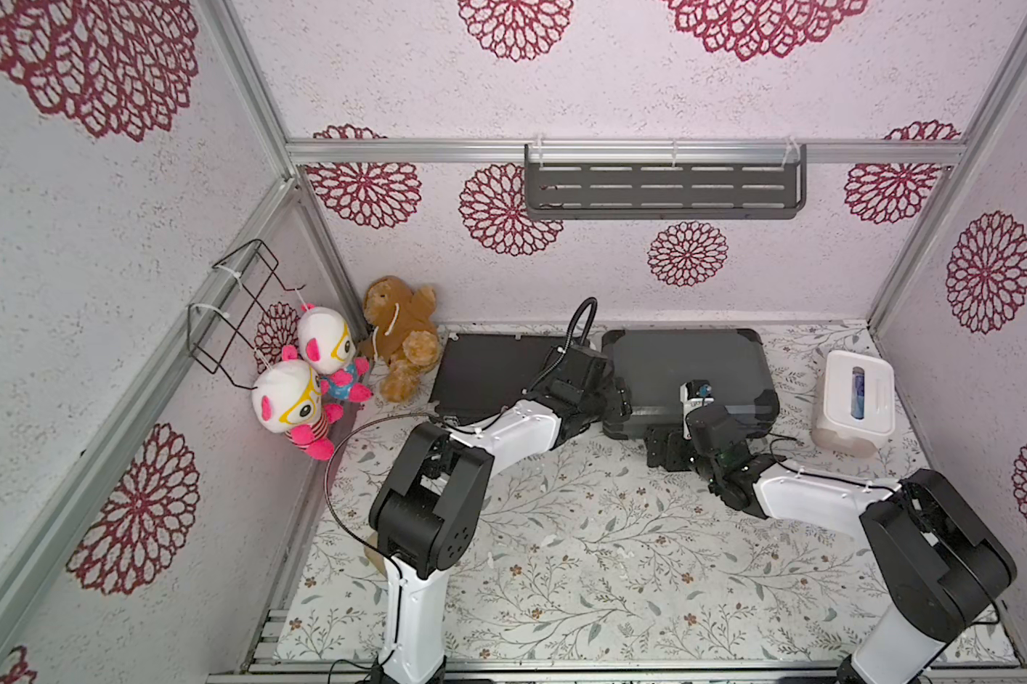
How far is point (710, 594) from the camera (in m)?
0.864
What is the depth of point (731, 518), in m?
0.944
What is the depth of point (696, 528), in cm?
93.2
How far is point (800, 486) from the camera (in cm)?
61.3
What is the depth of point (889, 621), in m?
0.569
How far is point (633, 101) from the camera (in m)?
0.901
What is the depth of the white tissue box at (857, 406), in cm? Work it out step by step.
Endpoints: (848, 457), (866, 355)
True size ≈ 20.6 cm
Size in pixels = √((866 - 848)² + (457 - 355)²) = 104 px
Focal length ≈ 540 px
Distance from the camera = focal length · true size / size in pixels = 540 · 20.6 / 104 = 107.0 cm
